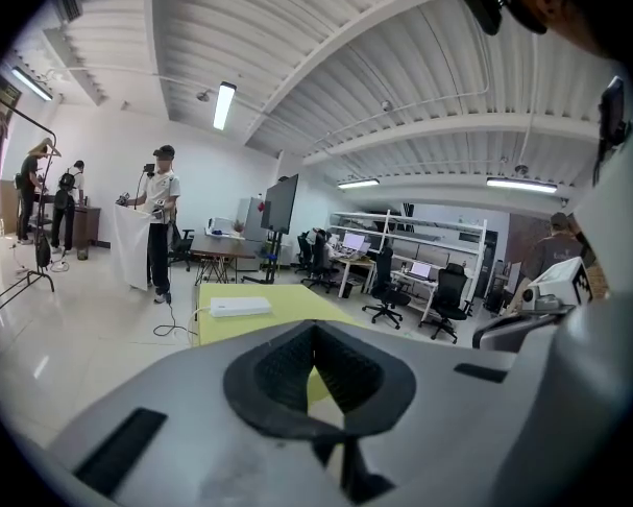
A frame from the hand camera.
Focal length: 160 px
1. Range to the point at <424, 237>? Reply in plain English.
Relative to the camera, the point at <424, 237> sits at a depth of 13.2 feet.
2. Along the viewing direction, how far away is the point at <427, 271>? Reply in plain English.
The point at <427, 271> has a depth from the camera of 8.0 feet.
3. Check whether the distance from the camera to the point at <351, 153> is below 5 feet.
No.
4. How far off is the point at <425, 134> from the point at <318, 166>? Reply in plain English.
Measured in 3D, the distance from the point at <318, 166> to the point at <425, 134> is 9.7 feet.
